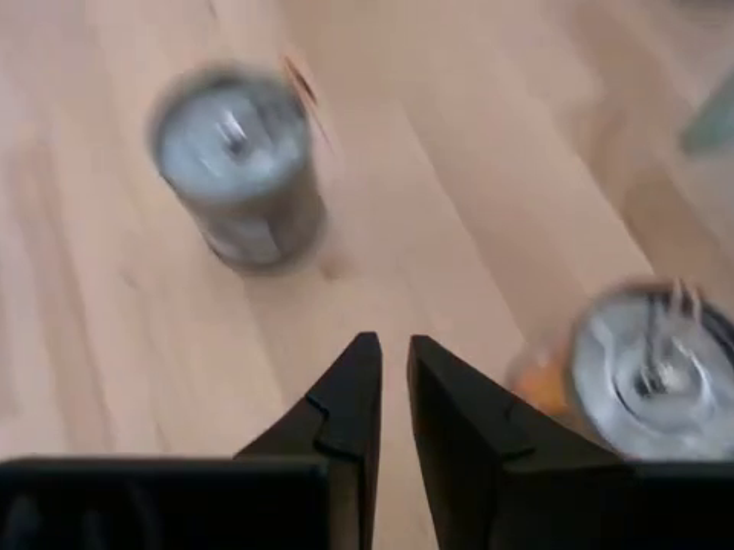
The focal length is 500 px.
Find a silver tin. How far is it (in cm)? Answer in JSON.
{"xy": [230, 139], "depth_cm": 23.8}
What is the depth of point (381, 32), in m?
0.371
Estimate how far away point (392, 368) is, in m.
0.284
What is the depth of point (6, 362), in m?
0.290
